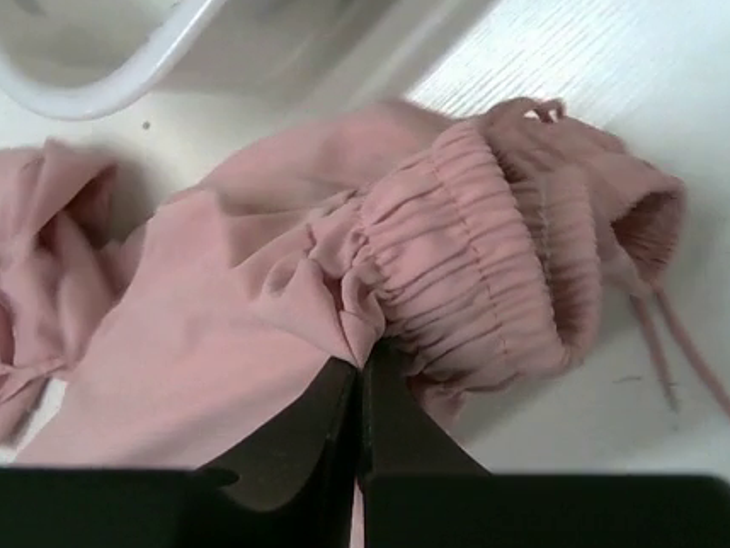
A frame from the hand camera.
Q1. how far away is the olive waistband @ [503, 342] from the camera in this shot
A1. I'd need a view that shows the olive waistband, and this one doesn't.

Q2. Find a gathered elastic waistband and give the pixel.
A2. [477, 264]

